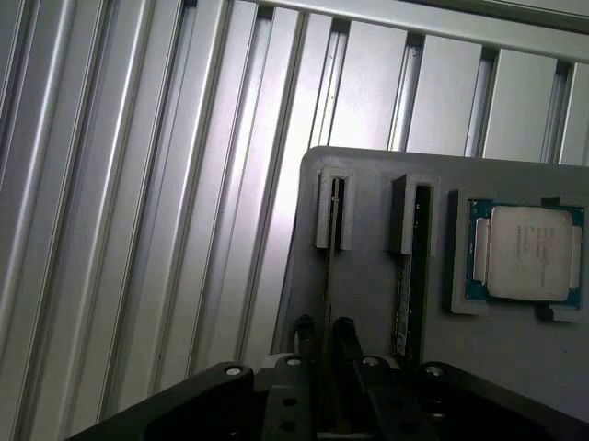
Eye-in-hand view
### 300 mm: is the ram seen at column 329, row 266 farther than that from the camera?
no

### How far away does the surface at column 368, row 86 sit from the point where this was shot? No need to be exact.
19 cm

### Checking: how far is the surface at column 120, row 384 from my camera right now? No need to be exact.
18 cm

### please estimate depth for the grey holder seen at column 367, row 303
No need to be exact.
18 cm

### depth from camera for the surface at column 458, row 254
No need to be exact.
17 cm

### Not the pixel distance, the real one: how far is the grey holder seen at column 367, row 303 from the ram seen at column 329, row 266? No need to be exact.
3 cm

